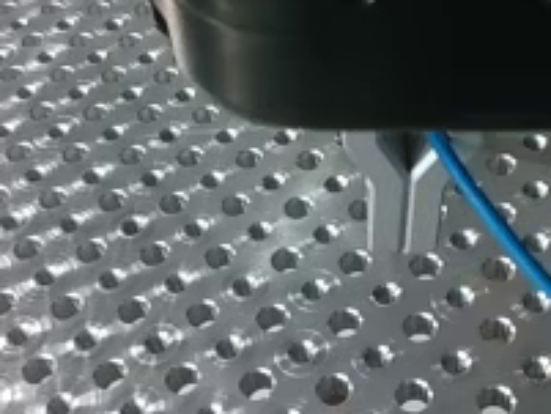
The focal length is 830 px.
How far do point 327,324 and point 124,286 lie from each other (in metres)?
0.061

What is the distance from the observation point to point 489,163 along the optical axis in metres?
0.253

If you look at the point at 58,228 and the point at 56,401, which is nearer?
the point at 56,401

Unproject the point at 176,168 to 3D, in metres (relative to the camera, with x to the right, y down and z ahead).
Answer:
(-0.032, -0.012, 0.273)

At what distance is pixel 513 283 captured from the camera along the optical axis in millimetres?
222

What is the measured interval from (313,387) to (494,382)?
46 mm

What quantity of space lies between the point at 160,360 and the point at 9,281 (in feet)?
0.191

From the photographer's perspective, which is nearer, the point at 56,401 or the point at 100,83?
the point at 56,401

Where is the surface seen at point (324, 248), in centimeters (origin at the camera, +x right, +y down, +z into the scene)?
(1.4, 1.2, 24.2)

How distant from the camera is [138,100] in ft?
0.980

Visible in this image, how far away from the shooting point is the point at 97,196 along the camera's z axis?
27.1 cm

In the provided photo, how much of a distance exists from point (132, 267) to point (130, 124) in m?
0.062

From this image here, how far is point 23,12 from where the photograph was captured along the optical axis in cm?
34.8

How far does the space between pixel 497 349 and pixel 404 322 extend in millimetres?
26

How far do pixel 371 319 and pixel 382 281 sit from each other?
13 mm

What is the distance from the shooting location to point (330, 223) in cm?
24.7

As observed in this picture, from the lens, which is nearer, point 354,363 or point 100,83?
point 354,363

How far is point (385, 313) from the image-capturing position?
223 millimetres

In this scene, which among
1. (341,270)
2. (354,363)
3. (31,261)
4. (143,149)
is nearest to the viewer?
(354,363)

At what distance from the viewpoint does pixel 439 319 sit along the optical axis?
0.219m

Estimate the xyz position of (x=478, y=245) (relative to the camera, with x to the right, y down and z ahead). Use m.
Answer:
(0.057, 0.011, 0.232)

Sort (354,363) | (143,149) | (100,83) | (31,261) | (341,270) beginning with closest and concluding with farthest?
1. (354,363)
2. (341,270)
3. (31,261)
4. (143,149)
5. (100,83)

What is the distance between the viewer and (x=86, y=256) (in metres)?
0.258
